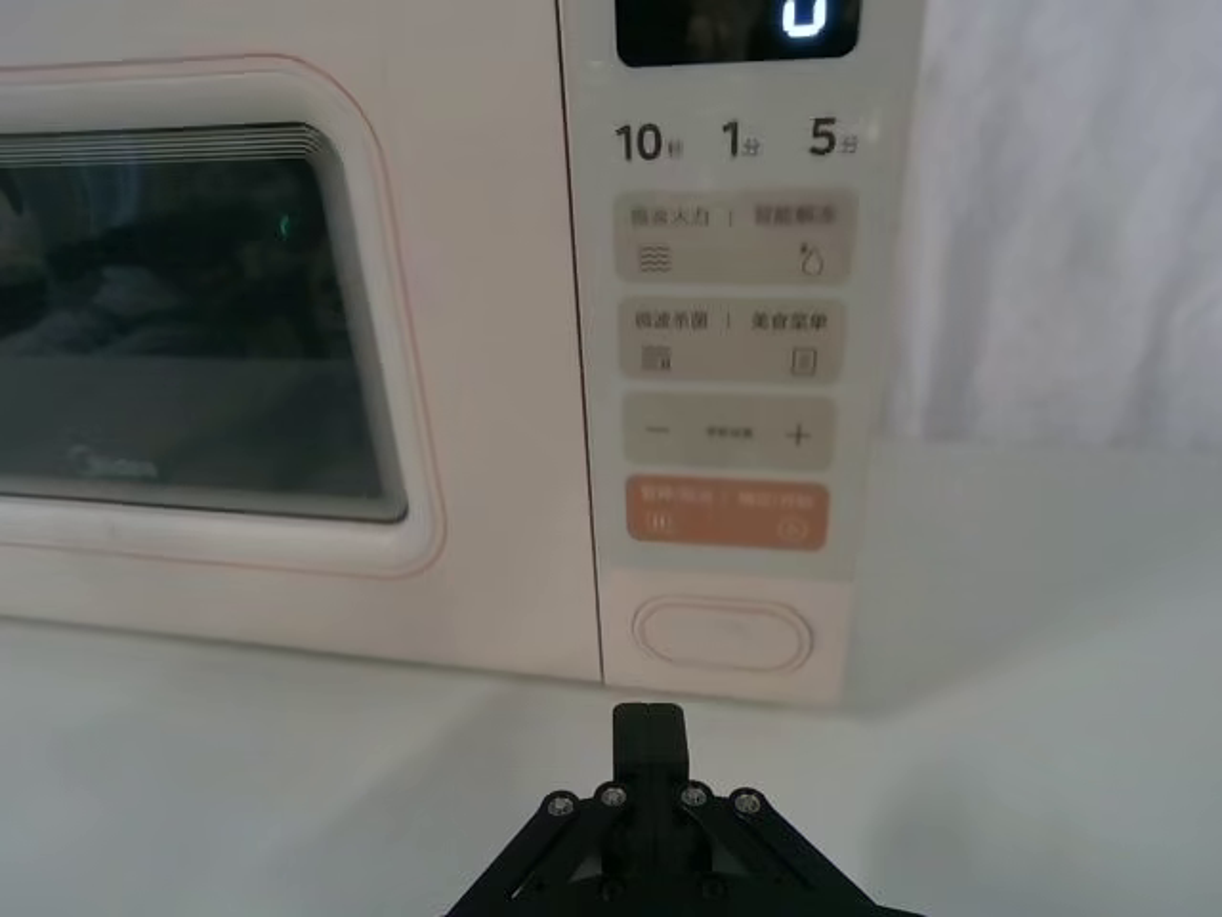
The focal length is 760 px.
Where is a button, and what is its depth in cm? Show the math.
Location: (728, 633)
Edges: (632, 627), (811, 641)
Size in the image = sqrt((811 - 632)^2 + (641 - 627)^2) = 180 px
Physical size: about 5.7 cm
Distance from the camera = focal length * physical size / size in the image = 760 * 5.7 / 180 = 24.1 cm
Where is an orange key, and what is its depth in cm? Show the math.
Location: (728, 512)
Edges: (627, 506), (827, 518)
Size in the image = sqrt((827 - 627)^2 + (518 - 506)^2) = 200 px
Physical size: about 5.8 cm
Distance from the camera = focal length * physical size / size in the image = 760 * 5.8 / 200 = 22.0 cm
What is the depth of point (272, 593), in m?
0.276
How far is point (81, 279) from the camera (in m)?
0.231
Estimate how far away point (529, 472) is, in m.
0.228
